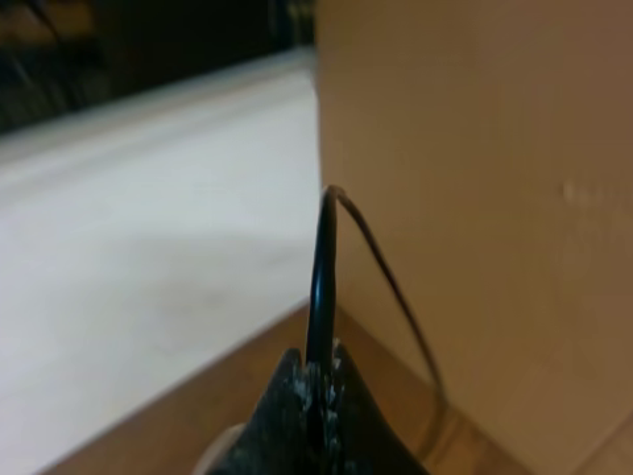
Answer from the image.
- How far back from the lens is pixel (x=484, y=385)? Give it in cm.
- 52.8 cm.
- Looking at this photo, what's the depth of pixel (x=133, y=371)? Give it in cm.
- 53.8 cm.
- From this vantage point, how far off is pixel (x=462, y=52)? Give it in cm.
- 35.6 cm.
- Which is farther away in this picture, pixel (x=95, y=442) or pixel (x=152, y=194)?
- Pixel (x=95, y=442).
